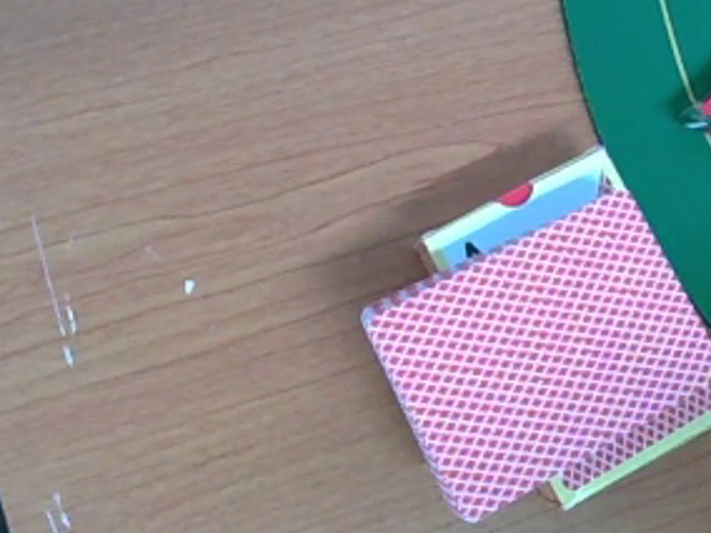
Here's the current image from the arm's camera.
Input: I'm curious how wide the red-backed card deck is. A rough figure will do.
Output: 0.09 metres
